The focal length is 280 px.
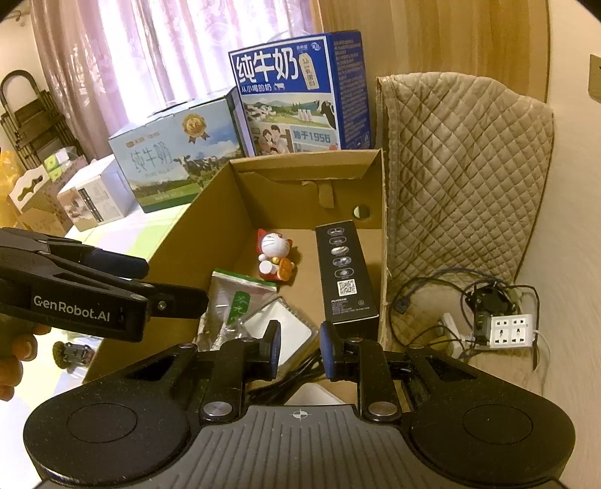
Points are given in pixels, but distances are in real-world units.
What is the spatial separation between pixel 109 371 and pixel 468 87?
2.181 feet

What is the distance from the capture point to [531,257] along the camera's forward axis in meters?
0.55

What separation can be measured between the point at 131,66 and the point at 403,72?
4.898 feet

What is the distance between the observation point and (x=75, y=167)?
1.08 m

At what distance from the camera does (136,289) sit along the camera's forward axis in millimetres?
122

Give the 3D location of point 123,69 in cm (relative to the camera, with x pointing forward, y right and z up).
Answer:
(108.3, -100.0, 108.5)

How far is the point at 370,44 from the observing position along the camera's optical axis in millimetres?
394

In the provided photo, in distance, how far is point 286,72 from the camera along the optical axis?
368 millimetres

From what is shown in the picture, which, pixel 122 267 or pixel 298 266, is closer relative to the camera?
pixel 122 267

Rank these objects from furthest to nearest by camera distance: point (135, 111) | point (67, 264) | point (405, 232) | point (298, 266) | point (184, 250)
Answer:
point (135, 111) > point (405, 232) > point (298, 266) > point (184, 250) > point (67, 264)

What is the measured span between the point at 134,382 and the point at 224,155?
1.647ft

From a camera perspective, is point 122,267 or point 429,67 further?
point 429,67

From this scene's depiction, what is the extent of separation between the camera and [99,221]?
1.946 ft

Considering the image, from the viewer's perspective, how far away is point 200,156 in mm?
493

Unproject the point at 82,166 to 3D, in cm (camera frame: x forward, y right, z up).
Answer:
(113.0, -117.4, 51.2)

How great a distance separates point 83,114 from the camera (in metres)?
1.28

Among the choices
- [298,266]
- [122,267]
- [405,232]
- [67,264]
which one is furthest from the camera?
[405,232]

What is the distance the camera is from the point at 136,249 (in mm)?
496

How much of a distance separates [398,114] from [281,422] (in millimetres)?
513

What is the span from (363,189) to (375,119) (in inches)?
7.94

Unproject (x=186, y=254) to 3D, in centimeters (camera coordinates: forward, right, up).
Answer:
(30.1, -12.8, 0.8)

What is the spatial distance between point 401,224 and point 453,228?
0.13 metres

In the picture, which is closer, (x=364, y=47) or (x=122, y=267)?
(x=122, y=267)
